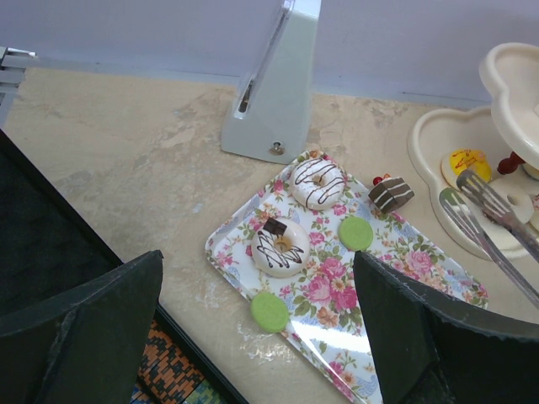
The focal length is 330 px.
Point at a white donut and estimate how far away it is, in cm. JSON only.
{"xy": [317, 180], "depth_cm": 40.7}
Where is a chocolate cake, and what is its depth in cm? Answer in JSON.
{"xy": [392, 193], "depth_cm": 40.0}
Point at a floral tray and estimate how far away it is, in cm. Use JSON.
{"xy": [324, 330], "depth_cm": 36.1}
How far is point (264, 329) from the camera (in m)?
0.333
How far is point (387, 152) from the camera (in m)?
0.488
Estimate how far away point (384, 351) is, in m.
0.109
